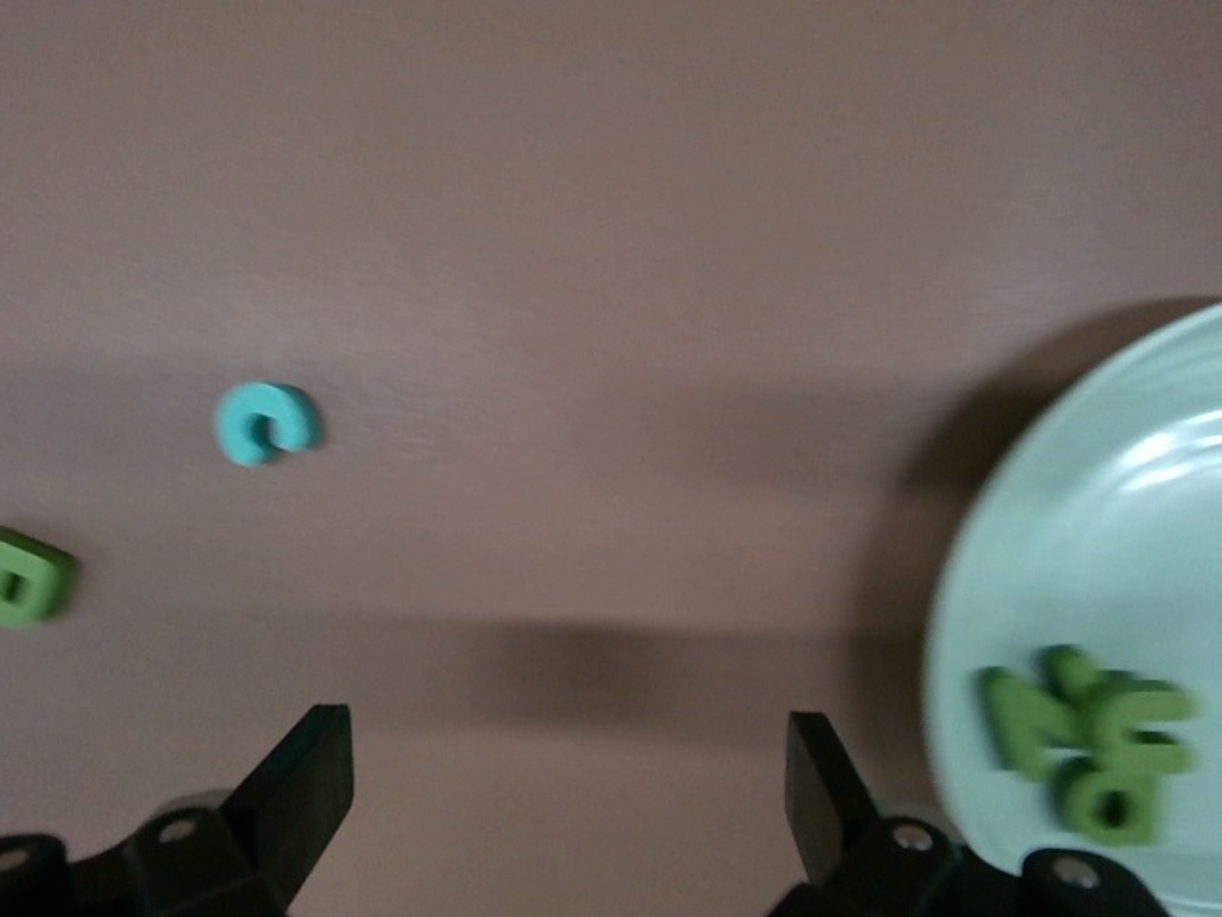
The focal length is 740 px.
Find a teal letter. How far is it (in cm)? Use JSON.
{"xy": [262, 423], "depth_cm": 21.5}
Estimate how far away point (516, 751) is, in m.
0.223
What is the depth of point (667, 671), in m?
0.219
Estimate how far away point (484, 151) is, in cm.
20.7
